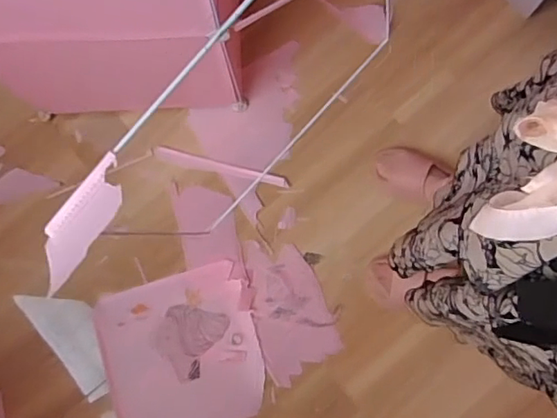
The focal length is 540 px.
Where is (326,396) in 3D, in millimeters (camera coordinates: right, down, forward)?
(104, 410, 1175)

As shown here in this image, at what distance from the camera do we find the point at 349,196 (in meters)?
1.272

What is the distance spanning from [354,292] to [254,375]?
0.944 feet

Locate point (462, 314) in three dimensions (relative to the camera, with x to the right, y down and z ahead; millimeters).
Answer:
(201, 115, 584)

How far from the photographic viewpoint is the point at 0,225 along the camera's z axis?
1275 millimetres

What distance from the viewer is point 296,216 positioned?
125.9cm

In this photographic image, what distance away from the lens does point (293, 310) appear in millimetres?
1206

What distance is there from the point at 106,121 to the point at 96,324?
0.498m

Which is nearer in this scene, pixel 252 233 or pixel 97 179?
pixel 97 179

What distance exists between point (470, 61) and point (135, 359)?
106.6 centimetres

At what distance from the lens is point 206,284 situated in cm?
121.9

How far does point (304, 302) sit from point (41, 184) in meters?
0.684

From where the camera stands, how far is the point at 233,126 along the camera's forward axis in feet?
4.273

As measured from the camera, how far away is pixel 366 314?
3.932ft

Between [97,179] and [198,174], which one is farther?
[198,174]

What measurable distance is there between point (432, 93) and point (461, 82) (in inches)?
3.13

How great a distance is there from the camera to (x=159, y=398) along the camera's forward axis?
119.3 cm

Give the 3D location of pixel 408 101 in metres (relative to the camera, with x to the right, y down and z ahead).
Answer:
(0.318, -0.263, 1.312)

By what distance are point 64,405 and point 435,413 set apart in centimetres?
81.9

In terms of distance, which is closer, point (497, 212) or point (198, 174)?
point (497, 212)

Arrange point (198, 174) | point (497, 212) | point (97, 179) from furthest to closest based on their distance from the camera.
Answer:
point (198, 174)
point (497, 212)
point (97, 179)

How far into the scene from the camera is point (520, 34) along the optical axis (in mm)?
1328

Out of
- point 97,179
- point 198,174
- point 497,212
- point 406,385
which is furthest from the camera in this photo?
point 198,174
